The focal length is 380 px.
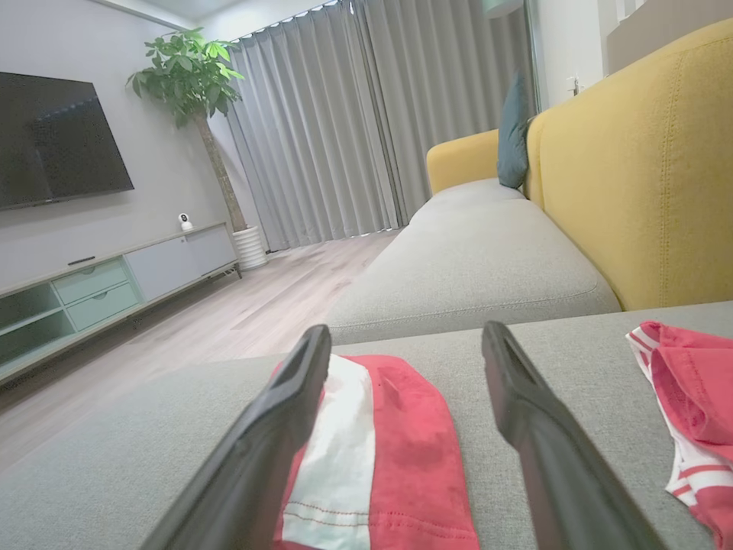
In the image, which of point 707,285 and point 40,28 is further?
point 40,28

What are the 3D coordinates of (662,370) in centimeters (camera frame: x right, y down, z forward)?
(20.4, 6.5, 23.4)

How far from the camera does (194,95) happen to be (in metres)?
3.308

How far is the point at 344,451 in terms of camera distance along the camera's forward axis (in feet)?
0.676

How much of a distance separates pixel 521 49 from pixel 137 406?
377.9cm

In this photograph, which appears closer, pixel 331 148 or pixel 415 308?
pixel 415 308

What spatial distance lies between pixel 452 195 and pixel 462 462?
2.028 meters

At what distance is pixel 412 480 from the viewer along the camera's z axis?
0.202 meters

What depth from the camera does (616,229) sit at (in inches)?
23.37

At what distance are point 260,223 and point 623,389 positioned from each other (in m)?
4.363

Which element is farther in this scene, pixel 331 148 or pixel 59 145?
pixel 331 148

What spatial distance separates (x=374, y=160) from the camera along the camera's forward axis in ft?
12.494

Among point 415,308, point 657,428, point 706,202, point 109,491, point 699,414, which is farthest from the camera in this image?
point 415,308

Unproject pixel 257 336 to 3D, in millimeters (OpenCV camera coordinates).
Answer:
(-510, 292, 1809)

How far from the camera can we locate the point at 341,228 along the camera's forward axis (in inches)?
163.06

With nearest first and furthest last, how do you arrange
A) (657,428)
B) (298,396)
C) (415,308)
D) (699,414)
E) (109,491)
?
(298,396) → (699,414) → (657,428) → (109,491) → (415,308)

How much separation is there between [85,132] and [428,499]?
10.413 feet

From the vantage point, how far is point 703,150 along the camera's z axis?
426 mm

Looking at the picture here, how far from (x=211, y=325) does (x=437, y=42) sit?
2997 millimetres

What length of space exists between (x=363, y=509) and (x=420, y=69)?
387.1 centimetres

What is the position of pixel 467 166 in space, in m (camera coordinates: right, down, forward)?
(0.741, -0.794, 2.757)

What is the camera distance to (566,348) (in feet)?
1.149

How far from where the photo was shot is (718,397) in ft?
0.625
